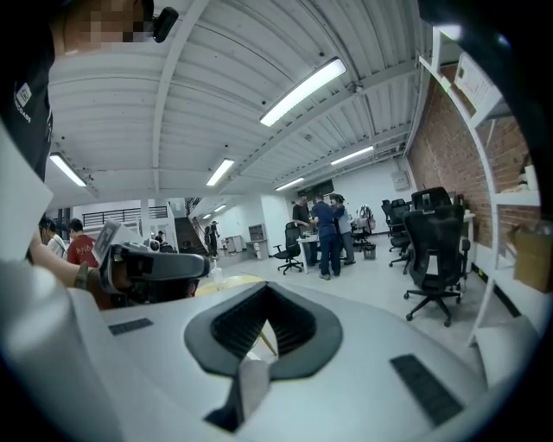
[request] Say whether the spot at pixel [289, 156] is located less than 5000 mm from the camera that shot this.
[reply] yes
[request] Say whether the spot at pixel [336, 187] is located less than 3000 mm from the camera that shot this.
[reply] no
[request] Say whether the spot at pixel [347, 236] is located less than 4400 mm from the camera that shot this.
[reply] yes
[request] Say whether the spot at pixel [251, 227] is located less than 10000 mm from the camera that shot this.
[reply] yes
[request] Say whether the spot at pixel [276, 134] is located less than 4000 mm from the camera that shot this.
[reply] yes
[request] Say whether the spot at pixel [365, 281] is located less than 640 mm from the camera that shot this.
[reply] no
